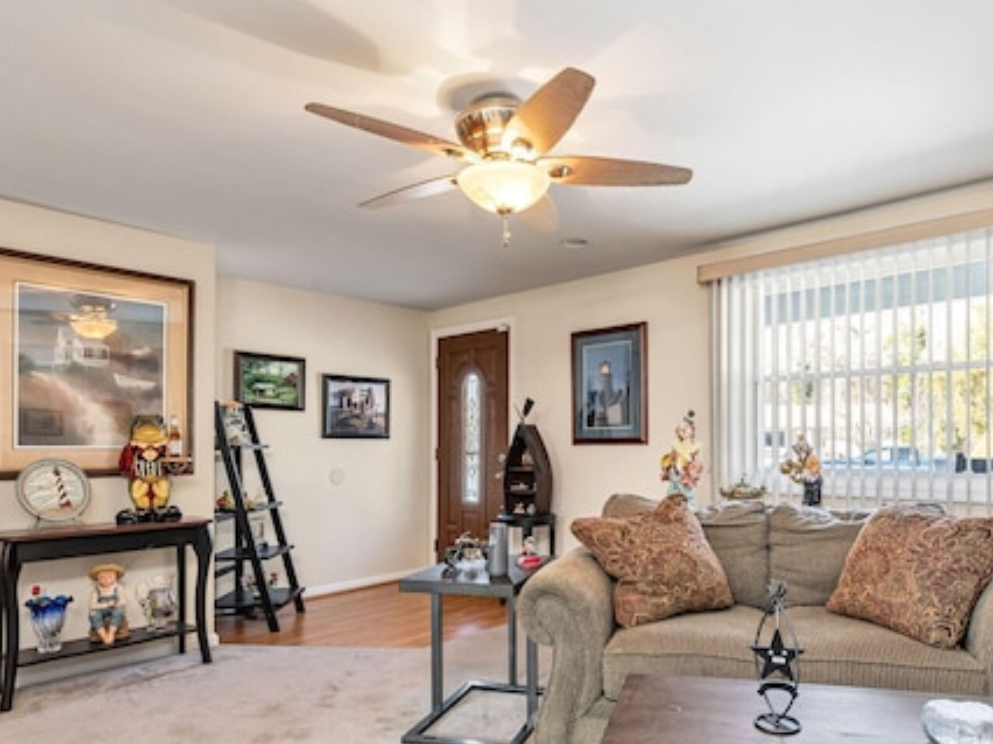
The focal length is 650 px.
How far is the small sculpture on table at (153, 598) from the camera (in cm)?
364.3
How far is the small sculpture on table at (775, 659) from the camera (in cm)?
159.7
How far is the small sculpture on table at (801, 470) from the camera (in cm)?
338.3
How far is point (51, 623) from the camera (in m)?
3.152
